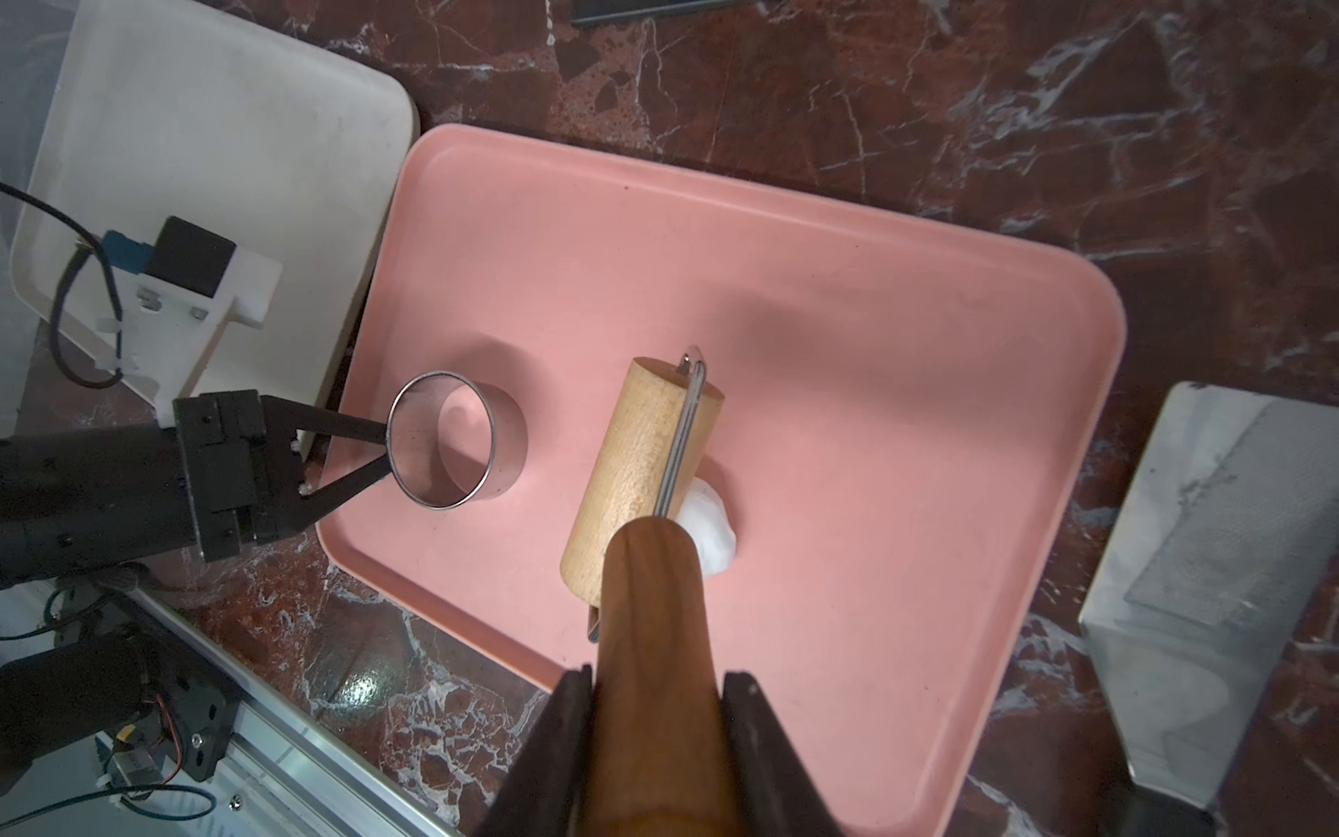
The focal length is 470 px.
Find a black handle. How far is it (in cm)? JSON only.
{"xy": [1155, 812], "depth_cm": 17.7}
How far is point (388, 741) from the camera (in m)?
0.305
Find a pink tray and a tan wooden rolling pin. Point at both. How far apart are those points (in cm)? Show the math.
Pink tray: pixel (870, 347), depth ~ 22.5 cm
Tan wooden rolling pin: pixel (638, 463), depth ~ 17.6 cm
Difference in the image plane ~ 11.9 cm
Depth difference = 22.5 - 17.6 = 4.9 cm
Total distance = sqrt(difference in the image plane**2 + depth difference**2) = sqrt(11.9**2 + 4.9**2) = 12.9 cm
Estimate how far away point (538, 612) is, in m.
0.273
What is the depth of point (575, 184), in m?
0.270
